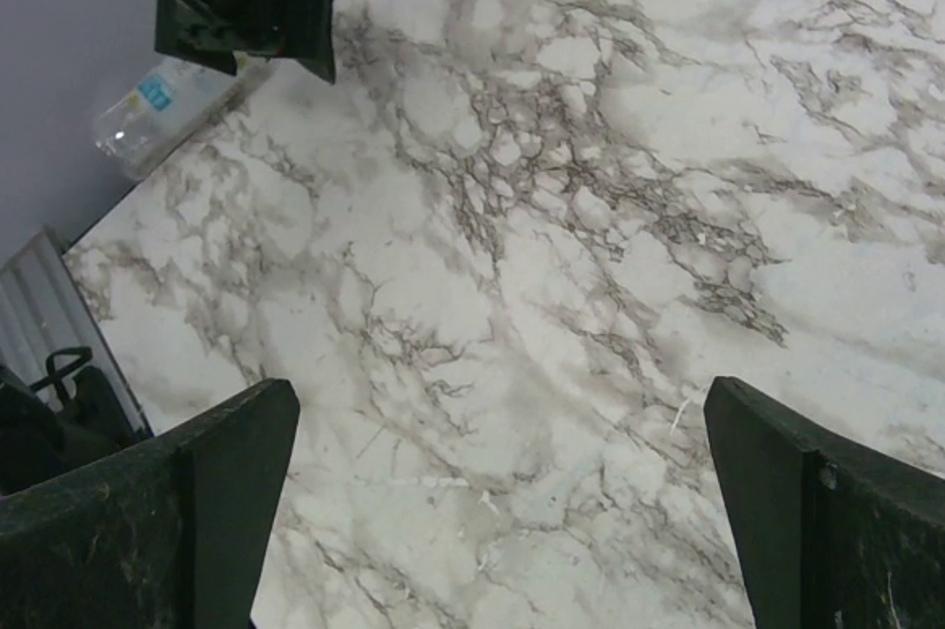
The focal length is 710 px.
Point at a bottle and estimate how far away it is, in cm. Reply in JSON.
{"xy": [182, 94], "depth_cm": 65.5}
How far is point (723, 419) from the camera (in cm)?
13.8
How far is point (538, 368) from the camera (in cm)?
47.5
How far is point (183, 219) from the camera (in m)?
0.65
